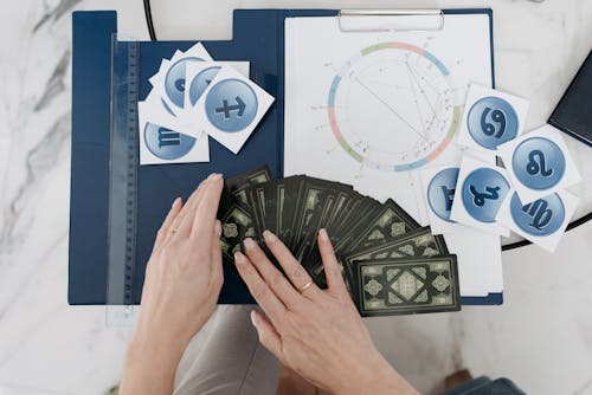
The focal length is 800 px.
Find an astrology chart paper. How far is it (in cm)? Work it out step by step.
Position in the image: (379, 102)
Opposite edges: (284, 142), (490, 54)
Size in pixels = sqrt((490 - 284)^2 + (142 - 54)^2) = 224 px
Real size ≈ 23.4 cm
Depth = focal length * real size / size in pixels = 800 * 23.4 / 224 = 83.6 cm
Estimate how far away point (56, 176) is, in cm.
96.9
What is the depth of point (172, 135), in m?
0.839
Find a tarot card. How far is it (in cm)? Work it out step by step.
Position in the image: (406, 285)
Opposite edges: (354, 287), (457, 283)
Size in pixels = sqrt((457 - 354)^2 + (287 - 283)^2) = 103 px
Real size ≈ 10.4 cm
Depth = focal length * real size / size in pixels = 800 * 10.4 / 103 = 80.8 cm
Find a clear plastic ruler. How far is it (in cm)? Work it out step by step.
Position in the image: (122, 183)
Opposite edges: (120, 325), (127, 41)
Size in pixels = sqrt((127 - 120)^2 + (325 - 41)^2) = 284 px
Real size ≈ 29.6 cm
Depth = focal length * real size / size in pixels = 800 * 29.6 / 284 = 83.4 cm
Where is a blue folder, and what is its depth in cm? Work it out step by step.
Position in the image: (163, 176)
Opposite edges: (68, 297), (291, 10)
Size in pixels = sqrt((291 - 68)^2 + (297 - 10)^2) = 363 px
Real size ≈ 38.1 cm
Depth = focal length * real size / size in pixels = 800 * 38.1 / 363 = 84.0 cm
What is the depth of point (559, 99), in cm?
88.4
